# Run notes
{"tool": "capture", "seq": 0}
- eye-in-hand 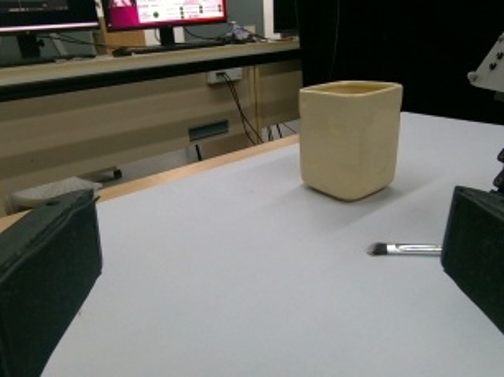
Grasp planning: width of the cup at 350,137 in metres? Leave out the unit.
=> 0.097
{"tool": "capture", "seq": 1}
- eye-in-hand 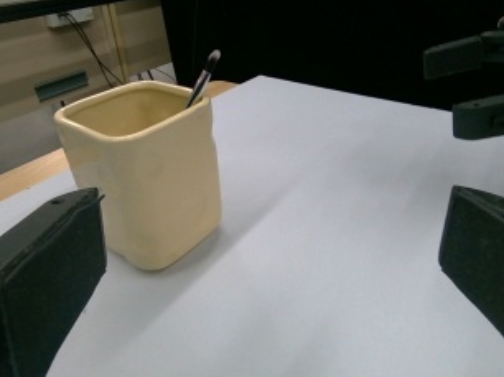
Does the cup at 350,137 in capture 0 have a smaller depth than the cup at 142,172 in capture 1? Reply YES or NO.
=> NO
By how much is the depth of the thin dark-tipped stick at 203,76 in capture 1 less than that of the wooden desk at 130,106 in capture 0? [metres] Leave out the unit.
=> 1.225
